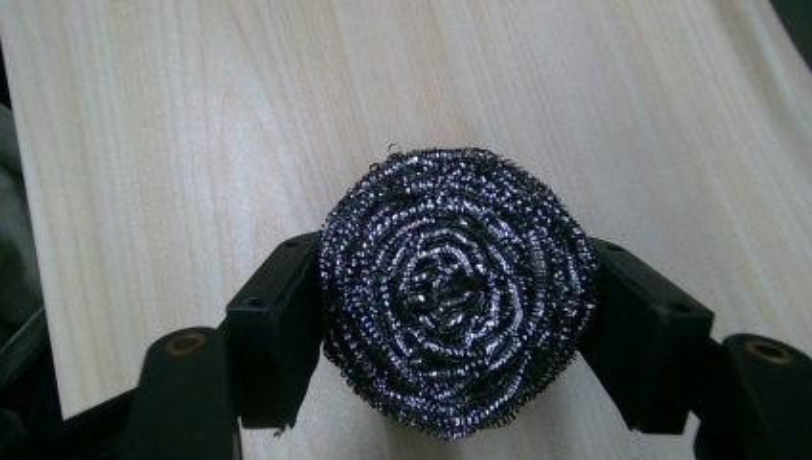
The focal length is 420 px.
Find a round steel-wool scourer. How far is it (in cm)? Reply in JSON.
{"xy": [458, 265], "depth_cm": 6.6}
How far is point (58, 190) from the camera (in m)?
0.13
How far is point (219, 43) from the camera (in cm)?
13.2
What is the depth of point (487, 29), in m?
0.13
